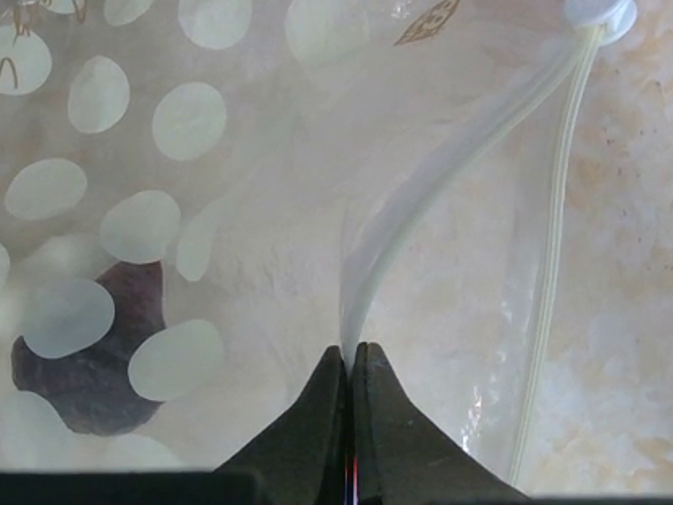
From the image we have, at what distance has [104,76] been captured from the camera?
31.1 cm

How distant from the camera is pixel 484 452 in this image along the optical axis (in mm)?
360

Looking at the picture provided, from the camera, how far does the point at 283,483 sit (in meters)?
0.08

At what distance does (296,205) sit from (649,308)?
0.22m

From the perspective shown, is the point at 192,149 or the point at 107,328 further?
the point at 192,149

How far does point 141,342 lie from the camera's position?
0.971 feet

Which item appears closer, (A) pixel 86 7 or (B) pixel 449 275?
(A) pixel 86 7

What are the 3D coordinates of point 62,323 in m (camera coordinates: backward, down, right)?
(-0.289, 0.029, -0.113)

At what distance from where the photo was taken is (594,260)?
1.283ft

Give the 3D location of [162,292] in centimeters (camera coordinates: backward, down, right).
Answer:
(-30.4, 1.8, -7.5)

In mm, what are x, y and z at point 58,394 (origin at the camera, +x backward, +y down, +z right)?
(-286, 58, -113)

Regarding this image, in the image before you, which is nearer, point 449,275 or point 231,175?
point 231,175

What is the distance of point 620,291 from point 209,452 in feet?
0.81

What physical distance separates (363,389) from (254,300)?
204mm

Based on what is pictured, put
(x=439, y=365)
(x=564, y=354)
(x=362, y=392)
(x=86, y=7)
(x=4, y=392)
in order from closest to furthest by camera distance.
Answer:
(x=362, y=392)
(x=4, y=392)
(x=86, y=7)
(x=439, y=365)
(x=564, y=354)

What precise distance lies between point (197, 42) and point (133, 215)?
8.7 centimetres

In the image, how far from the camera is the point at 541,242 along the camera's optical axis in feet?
1.24

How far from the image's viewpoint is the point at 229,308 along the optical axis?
1.025ft

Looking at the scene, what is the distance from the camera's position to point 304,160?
32.9cm

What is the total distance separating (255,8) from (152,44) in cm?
5.2

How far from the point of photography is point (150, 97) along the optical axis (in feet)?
1.04

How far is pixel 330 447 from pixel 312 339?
0.753 feet

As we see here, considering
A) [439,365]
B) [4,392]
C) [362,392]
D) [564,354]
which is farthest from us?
[564,354]
